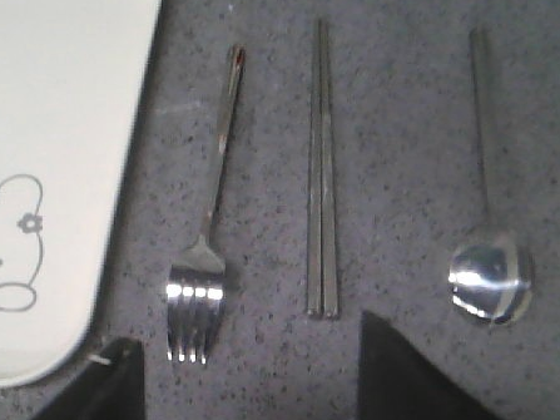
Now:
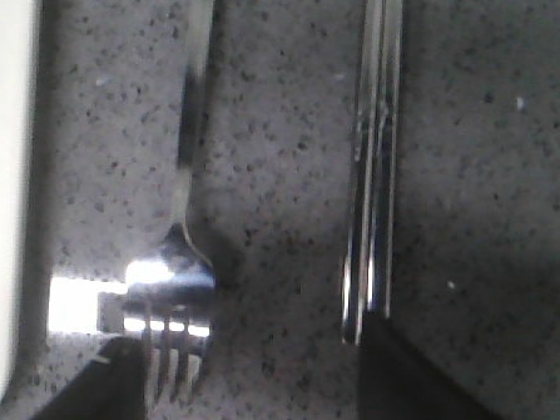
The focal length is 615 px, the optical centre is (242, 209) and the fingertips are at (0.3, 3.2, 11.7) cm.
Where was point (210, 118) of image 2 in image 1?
[223, 197]
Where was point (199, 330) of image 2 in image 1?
[216, 293]
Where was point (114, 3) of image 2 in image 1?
[171, 144]
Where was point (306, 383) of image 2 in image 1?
[285, 348]
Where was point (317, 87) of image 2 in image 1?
[286, 182]
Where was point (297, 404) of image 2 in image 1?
[280, 362]
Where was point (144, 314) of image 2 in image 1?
[180, 282]
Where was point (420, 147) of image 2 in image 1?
[349, 211]
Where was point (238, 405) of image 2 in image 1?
[239, 363]
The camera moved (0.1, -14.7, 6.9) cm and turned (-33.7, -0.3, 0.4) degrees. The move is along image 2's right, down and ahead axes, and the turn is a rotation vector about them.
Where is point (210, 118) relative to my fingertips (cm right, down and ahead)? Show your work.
Match in image 1: (223, 197)
Lens distortion: small
Corrected for the turn = (223, 197) rotated by (33.7, 0.3, -0.4) degrees = (221, -219)
Disparity in y = -219 - 118 = -337 px
Pixels from centre = -219 - 209 = -428 px
Depth = (focal length * move down - pixels from centre * move ahead) / disparity = (615 * (-14.7) - (-428) * 6.9) / (-337) = (-9040.5 - (-2953.2)) / (-337) = -6087.3 / (-337) = 18.1 cm
Right of the camera = (x - centre x) * depth / focal length = (210 - 242) * 18.1 / 615 = -0.9 cm
Down from the camera = (y - centre y) * depth / focal length = (118 - 209) * 18.1 / 615 = -2.7 cm
Offset = (right, down, depth) - fingertips = (-0.9, -2.7, 18.1) - (0.3, 3.2, 11.7) = (-1.2, -5.9, 6.4) cm
Would the fingertips close on that exact spot? no
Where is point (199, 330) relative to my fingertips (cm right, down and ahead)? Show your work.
Match in image 1: (216, 293)
Lens distortion: small
Corrected for the turn = (216, 293) rotated by (33.7, 0.3, -0.4) degrees = (216, -90)
Disparity in y = -90 - 330 = -420 px
Pixels from centre = -90 - 209 = -299 px
Depth = (focal length * move down - pixels from centre * move ahead) / disparity = (615 * (-14.7) - (-299) * 6.9) / (-420) = (-9040.5 - (-2063.1)) / (-420) = -6977.4 / (-420) = 16.6 cm
Right of the camera = (x - centre x) * depth / focal length = (199 - 242) * 16.6 / 615 = -1.2 cm
Down from the camera = (y - centre y) * depth / focal length = (330 - 209) * 16.6 / 615 = 3.3 cm
Offset = (right, down, depth) - fingertips = (-1.2, 3.3, 16.6) - (0.3, 3.2, 11.7) = (-1.5, 0.1, 4.9) cm
Would the fingertips close on that exact spot? no
